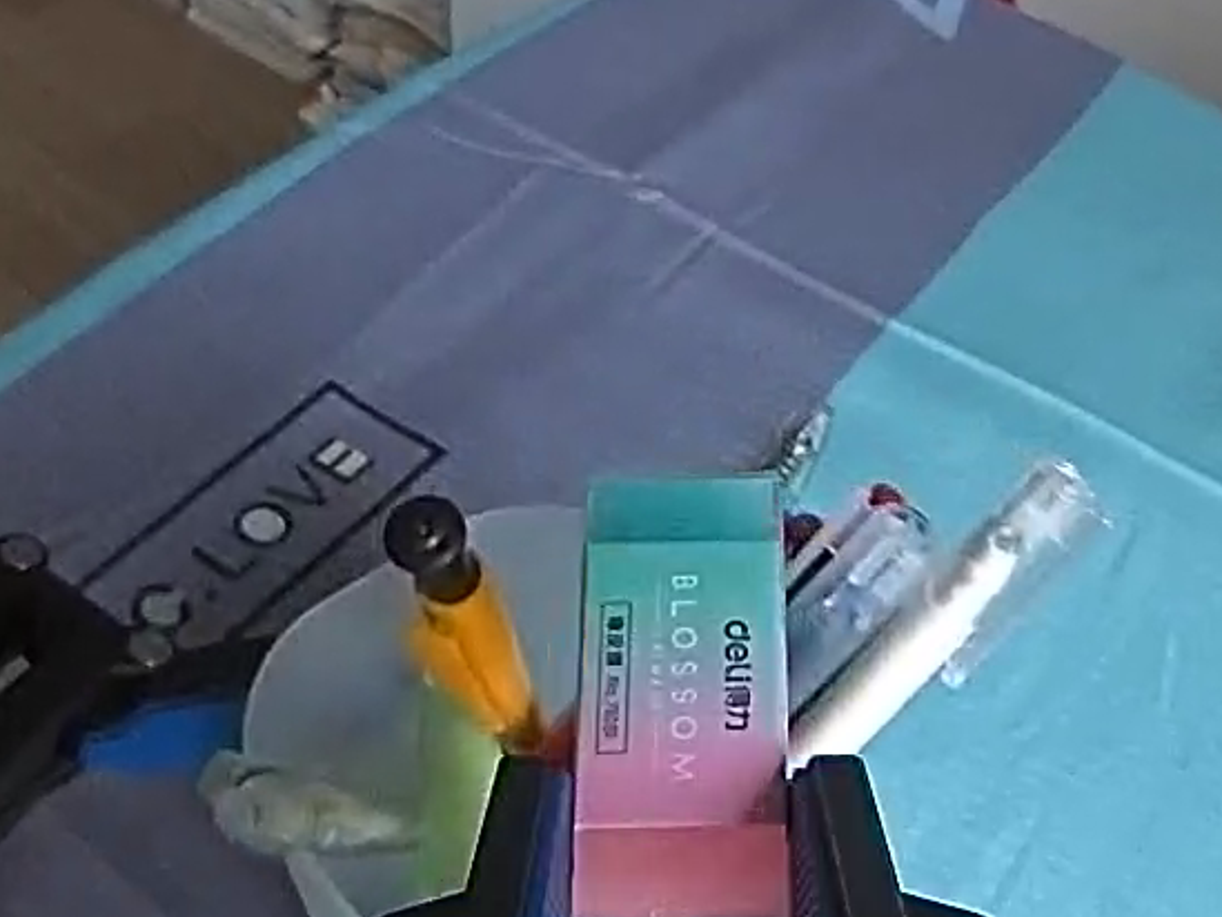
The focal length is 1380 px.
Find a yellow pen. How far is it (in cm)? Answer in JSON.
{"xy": [461, 633], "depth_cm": 16.3}
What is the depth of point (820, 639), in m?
0.152
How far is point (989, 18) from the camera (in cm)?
49.5
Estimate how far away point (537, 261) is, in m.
0.379
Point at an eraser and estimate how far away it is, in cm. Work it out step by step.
Position in the image: (684, 624)
Edges: (579, 711), (784, 711)
Apparent size = 784 - 579 = 205 px
Physical size ≈ 1.9 cm
Depth = focal length × physical size / apparent size = 1380 × 1.9 / 205 = 12.8 cm
